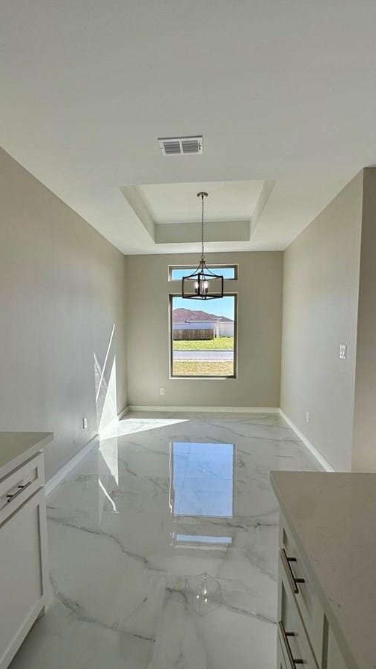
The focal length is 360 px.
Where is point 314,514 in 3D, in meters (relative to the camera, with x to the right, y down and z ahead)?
(0.35, 0.51, 0.99)

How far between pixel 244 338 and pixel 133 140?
413 centimetres

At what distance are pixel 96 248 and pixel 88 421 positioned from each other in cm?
215

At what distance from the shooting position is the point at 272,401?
607 cm

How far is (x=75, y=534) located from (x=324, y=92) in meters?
3.10

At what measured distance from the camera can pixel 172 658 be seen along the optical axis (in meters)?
1.50

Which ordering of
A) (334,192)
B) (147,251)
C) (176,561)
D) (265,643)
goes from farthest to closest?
(147,251)
(334,192)
(176,561)
(265,643)

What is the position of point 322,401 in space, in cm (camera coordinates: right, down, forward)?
(142, 71, 379)

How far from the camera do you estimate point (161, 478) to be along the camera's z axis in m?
3.40

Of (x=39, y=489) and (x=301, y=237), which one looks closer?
(x=39, y=489)

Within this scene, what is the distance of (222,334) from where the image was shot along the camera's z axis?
6227 mm

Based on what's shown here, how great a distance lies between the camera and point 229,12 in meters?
1.52

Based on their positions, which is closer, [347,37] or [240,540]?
[347,37]

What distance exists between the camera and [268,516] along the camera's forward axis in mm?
2695

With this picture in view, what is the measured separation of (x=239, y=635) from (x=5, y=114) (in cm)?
301

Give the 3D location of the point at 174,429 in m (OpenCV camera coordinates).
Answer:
(-0.19, 1.36, 5.07)

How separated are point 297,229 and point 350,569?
4383 millimetres

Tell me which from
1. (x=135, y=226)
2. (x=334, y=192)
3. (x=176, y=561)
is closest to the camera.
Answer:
(x=176, y=561)

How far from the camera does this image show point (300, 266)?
484cm

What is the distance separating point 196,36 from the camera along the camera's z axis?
1.63m

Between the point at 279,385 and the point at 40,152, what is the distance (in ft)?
15.7

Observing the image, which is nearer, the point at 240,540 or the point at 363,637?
the point at 363,637

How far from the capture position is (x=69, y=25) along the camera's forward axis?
1.56 metres
